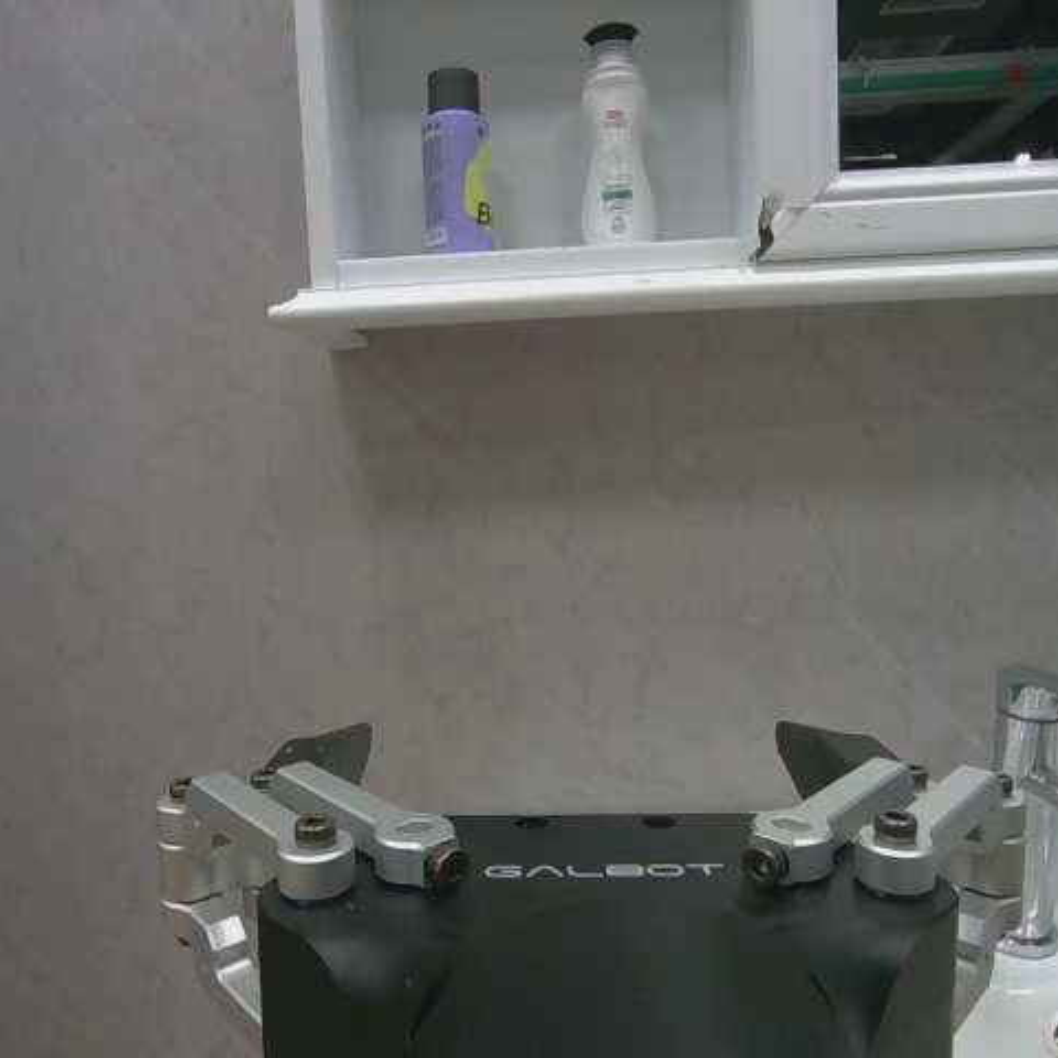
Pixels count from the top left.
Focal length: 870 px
For the purple bottle at pixel [455, 131], the width is 4.1 centimetres.
